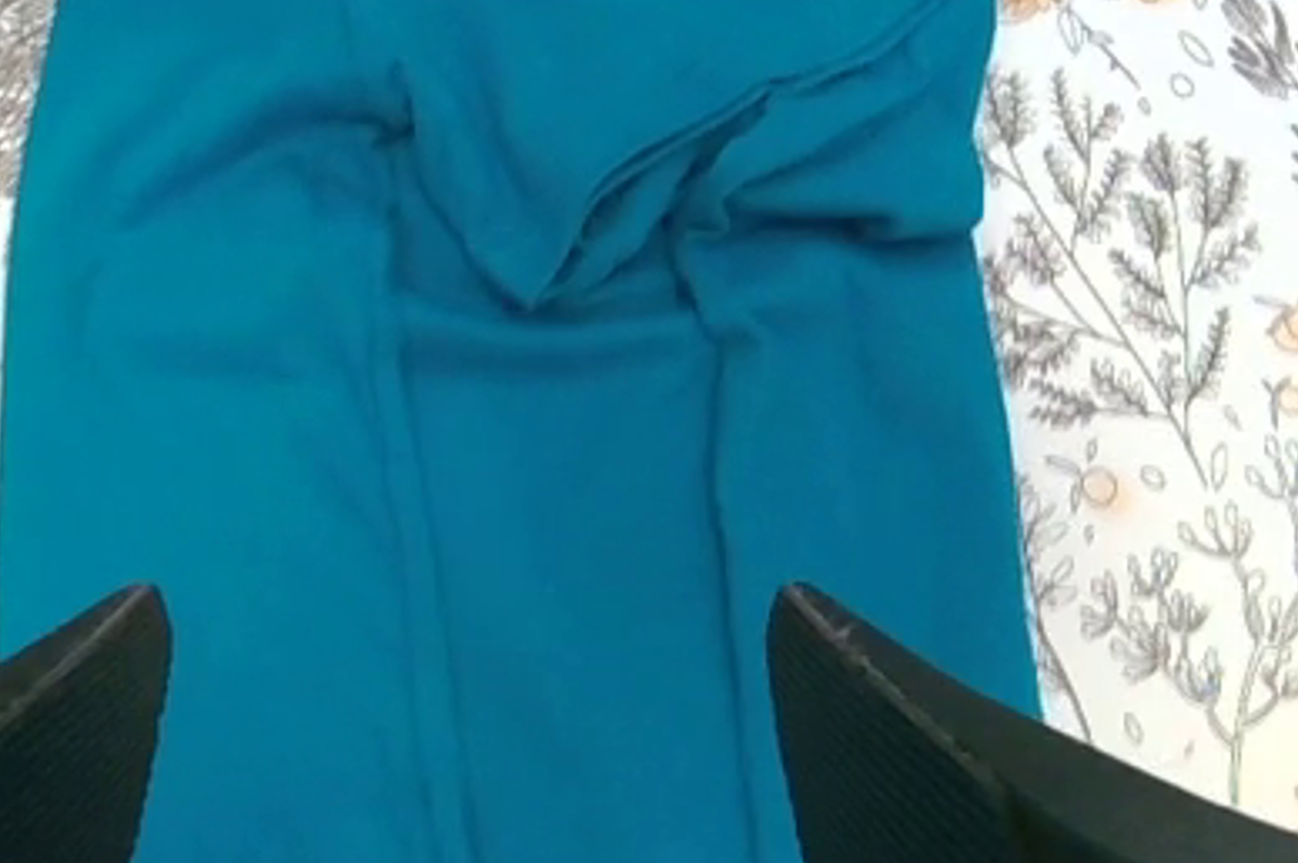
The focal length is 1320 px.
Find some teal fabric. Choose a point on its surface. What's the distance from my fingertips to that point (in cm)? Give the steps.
Where the fingertips would meet: at (464, 615), depth ≈ 14.9 cm
Teal fabric: at (493, 289), depth ≈ 33.1 cm
Forward = object depth - fingertip depth = 33.1 - 14.9 = 18.2 cm
Right of the fingertips ≈ 0.6 cm
Down from the fingertips ≈ -5.8 cm
Distance = sqrt(forward^2 + right^2 + down^2) = sqrt(18.2^2 + 0.6^2 + (-5.8)^2) = 19.1 cm
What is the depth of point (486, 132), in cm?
33.8
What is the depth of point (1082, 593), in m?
0.319
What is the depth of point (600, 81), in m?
0.341
